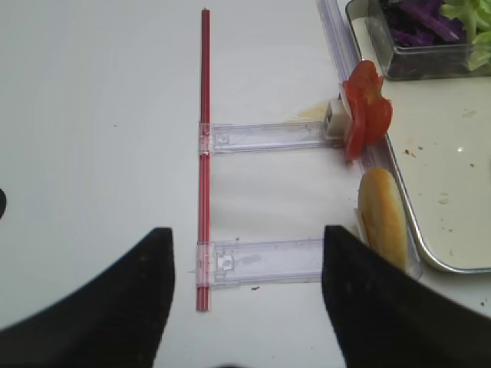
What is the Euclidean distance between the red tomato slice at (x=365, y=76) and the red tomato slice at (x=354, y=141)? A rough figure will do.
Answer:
about 3 inches
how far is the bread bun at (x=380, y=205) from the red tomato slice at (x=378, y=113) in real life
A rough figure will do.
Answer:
about 5 inches
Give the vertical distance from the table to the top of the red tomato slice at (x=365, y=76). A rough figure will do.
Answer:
about 2 inches
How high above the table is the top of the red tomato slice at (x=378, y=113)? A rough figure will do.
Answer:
about 2 inches
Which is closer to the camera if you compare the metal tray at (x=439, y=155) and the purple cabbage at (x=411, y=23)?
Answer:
the metal tray
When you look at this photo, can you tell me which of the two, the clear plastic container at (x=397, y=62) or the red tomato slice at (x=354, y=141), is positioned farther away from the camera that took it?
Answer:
the clear plastic container
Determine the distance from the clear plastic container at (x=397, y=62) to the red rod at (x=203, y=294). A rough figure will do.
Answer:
about 13 inches
